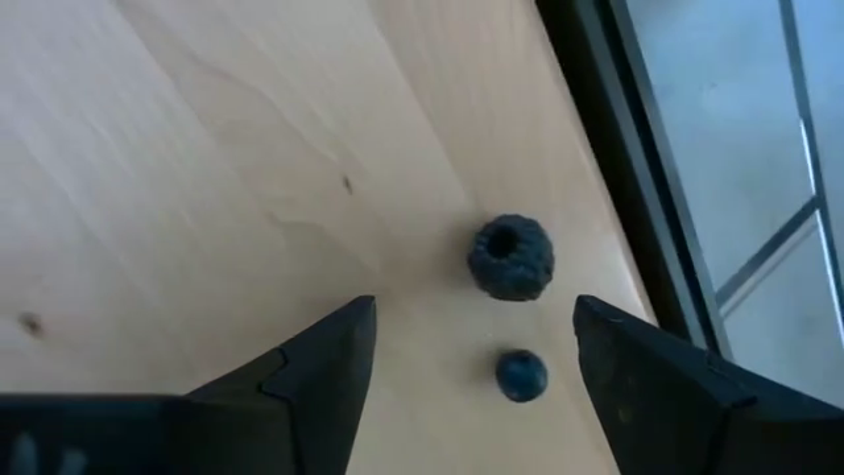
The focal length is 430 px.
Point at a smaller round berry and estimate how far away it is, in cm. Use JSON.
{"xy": [521, 376], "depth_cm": 12.6}
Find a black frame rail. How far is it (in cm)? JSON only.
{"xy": [620, 172], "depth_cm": 14.1}
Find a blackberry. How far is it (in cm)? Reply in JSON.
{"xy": [511, 257], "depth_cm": 11.1}
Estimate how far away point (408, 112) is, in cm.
10.7
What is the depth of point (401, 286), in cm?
11.2
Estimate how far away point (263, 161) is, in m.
0.09
